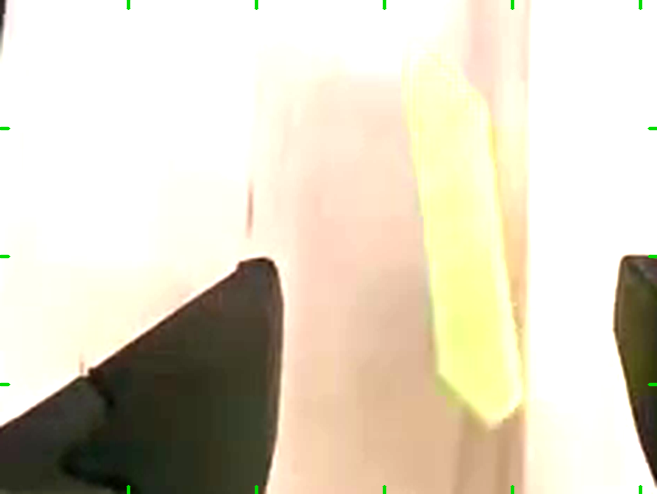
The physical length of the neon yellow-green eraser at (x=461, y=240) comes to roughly 5.4 cm.
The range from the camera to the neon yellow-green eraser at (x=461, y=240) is 13.6 cm.
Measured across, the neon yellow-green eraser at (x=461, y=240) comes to 1.2 cm.
